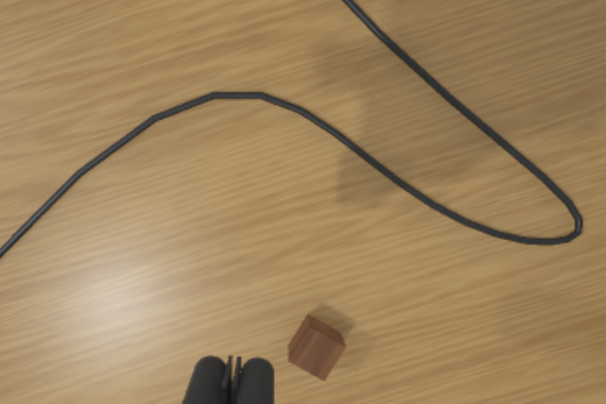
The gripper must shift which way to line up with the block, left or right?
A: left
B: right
B

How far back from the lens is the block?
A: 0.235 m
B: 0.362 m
A

